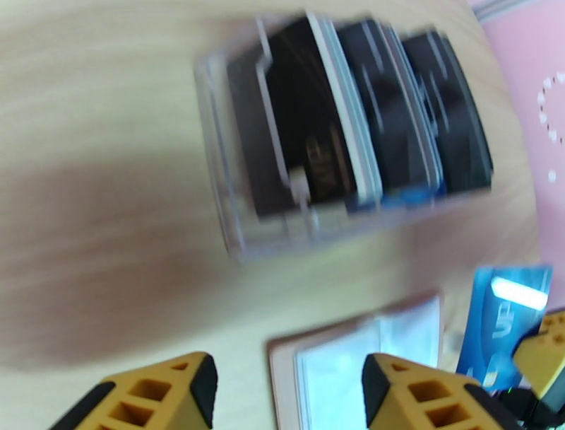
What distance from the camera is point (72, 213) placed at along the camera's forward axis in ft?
0.351

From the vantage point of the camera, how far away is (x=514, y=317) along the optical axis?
119 mm

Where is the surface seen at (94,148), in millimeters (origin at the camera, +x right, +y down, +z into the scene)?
(-88, -34, 113)

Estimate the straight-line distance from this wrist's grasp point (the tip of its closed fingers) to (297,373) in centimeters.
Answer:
6.7

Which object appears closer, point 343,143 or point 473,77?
point 343,143

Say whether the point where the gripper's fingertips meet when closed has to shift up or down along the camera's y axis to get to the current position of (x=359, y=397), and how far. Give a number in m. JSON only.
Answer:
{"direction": "down", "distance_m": 0.065}

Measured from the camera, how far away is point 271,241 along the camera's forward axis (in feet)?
0.499

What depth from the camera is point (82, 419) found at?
4.3 cm

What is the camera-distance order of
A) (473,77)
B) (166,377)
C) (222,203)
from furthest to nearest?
(473,77), (222,203), (166,377)

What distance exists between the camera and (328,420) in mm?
151

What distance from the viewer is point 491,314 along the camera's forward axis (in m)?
0.127

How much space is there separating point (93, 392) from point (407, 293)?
201 millimetres

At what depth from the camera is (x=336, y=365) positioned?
0.514ft

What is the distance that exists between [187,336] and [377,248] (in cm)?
12.7

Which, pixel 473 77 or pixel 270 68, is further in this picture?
pixel 473 77

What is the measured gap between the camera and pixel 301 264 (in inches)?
6.28

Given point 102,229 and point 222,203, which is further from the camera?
point 222,203

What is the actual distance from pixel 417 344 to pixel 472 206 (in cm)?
15.6

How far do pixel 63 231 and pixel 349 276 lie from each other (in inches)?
6.21

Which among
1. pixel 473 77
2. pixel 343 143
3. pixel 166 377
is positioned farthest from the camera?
pixel 473 77

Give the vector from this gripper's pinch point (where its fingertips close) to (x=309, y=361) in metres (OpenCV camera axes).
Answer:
(0.012, 0.029, 0.060)

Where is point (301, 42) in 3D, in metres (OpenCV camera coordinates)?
(0.007, -0.074, 0.107)

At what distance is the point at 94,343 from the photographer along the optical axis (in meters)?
0.106

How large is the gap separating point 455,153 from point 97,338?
0.635 feet

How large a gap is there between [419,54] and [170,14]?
0.143m

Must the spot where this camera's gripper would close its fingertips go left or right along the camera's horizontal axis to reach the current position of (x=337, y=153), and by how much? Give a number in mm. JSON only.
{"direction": "right", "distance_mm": 18}

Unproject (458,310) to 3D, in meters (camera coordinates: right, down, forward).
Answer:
(0.165, 0.085, 0.236)
